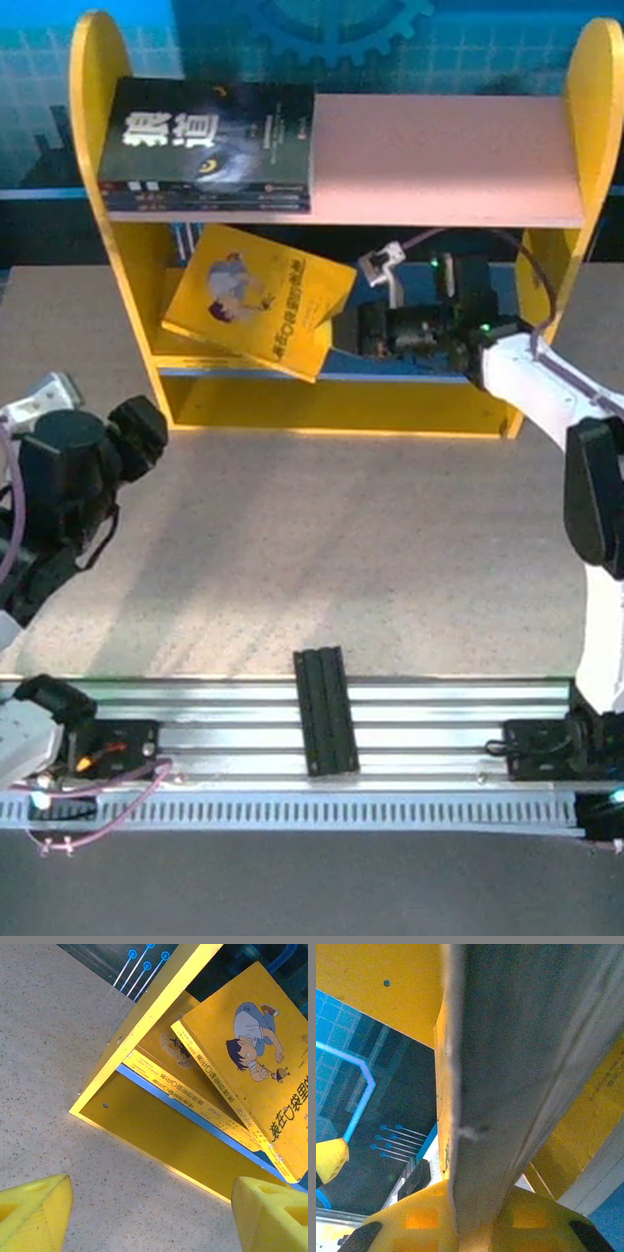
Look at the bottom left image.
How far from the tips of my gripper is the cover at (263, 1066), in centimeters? The fingertips are 22.1cm from the cover at (263, 1066).
